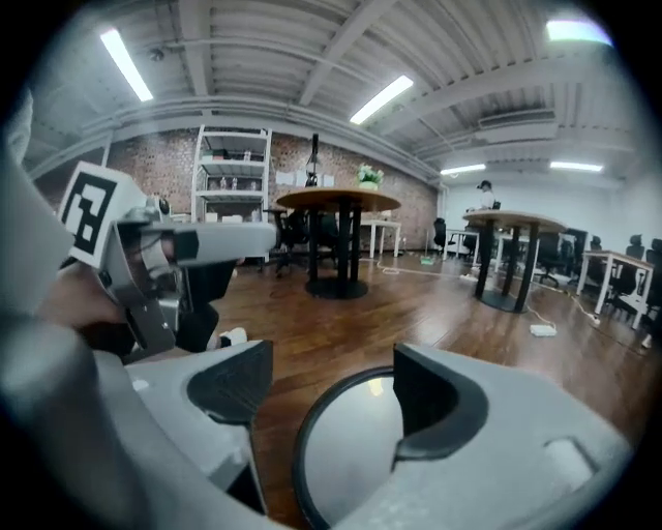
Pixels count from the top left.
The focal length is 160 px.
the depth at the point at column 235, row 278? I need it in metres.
1.456 metres
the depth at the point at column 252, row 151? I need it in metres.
1.996 metres
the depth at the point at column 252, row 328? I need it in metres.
0.717 metres
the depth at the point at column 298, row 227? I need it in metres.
1.606 metres
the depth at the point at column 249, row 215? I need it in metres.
2.294 metres
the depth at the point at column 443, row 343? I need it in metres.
0.624 metres
